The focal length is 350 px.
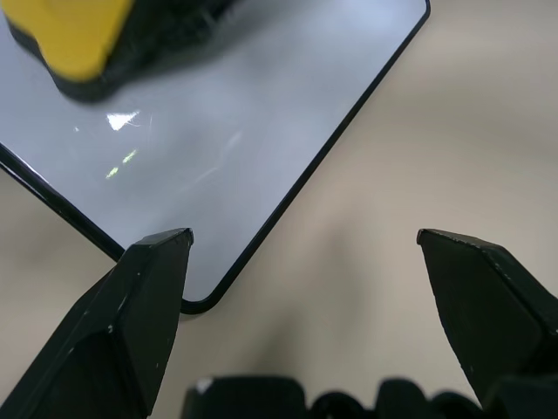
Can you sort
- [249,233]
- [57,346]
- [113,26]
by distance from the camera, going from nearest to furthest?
[57,346]
[113,26]
[249,233]

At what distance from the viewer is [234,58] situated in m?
0.159

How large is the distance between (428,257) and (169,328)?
7.4cm

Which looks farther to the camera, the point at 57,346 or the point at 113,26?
the point at 113,26

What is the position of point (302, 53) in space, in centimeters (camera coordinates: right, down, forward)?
(1.3, -8.4, 18.4)

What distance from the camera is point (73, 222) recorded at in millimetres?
116

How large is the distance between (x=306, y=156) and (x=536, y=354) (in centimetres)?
13.2

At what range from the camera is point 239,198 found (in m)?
0.151

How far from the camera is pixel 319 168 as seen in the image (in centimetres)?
18.2

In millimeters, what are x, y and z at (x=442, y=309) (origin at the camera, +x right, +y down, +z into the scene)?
(43, 26, 90)

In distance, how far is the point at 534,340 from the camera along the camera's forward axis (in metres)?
0.061

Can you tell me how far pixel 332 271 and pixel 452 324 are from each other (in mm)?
75

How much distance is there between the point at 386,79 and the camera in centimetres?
22.9

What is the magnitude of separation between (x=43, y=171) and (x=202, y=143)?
0.058 metres

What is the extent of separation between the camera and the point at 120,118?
0.128 m

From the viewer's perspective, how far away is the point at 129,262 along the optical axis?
2.81 inches

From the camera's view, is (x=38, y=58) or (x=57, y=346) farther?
(x=38, y=58)

